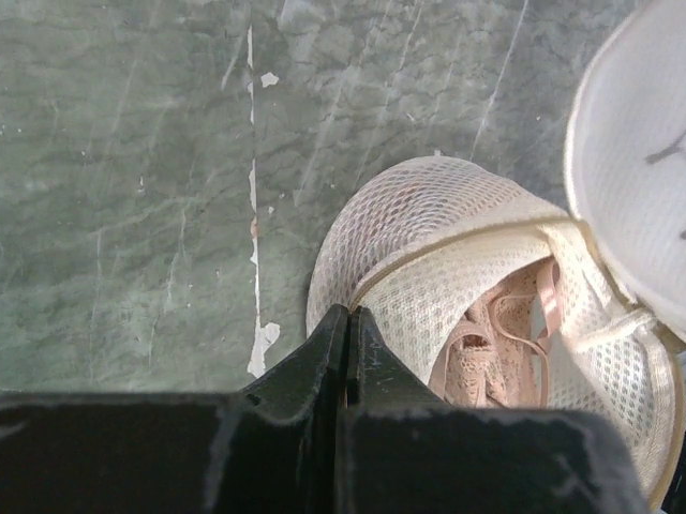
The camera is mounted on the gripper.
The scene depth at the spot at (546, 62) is 12 in.
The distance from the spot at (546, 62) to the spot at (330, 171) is 7 in.
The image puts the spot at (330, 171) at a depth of 10 in.
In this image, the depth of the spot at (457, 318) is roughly 6 in.
